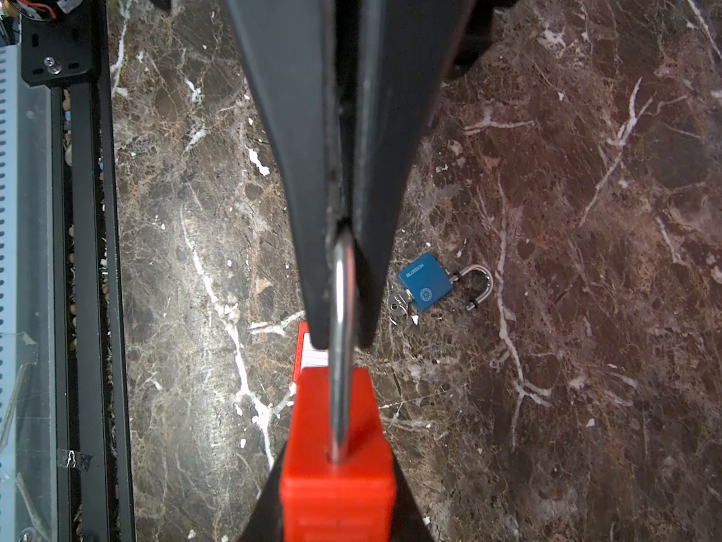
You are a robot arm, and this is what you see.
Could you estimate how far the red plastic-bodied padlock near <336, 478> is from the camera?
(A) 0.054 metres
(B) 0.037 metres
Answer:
A
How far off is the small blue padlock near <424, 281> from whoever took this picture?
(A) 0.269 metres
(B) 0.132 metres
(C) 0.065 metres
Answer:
A
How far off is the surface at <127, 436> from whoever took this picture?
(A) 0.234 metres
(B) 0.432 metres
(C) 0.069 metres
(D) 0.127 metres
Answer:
A
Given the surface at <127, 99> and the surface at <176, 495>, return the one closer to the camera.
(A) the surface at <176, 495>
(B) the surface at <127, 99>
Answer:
A
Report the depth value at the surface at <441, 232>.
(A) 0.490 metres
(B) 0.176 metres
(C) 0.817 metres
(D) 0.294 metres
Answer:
D
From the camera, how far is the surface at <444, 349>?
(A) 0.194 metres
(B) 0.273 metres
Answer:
B
